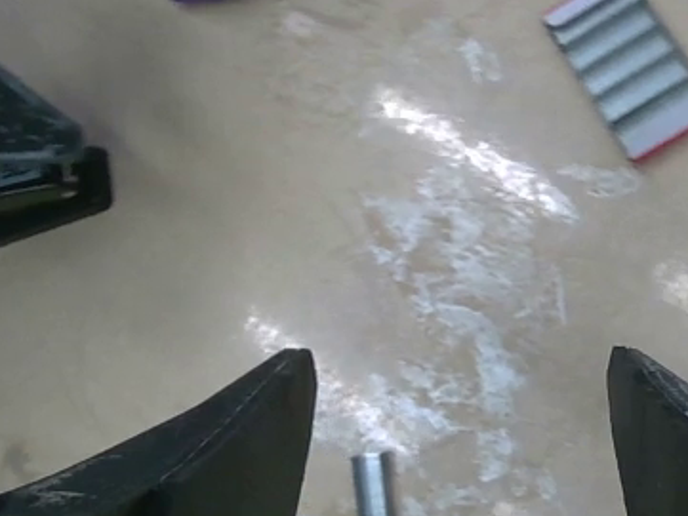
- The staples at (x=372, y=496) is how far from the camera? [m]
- 0.306 m
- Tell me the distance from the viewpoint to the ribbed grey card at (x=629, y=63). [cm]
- 28.2 cm
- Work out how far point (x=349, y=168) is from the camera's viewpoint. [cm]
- 33.4 cm
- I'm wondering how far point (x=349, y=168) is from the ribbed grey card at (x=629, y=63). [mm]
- 126 mm
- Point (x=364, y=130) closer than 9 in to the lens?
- no
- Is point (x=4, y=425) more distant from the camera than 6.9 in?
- yes
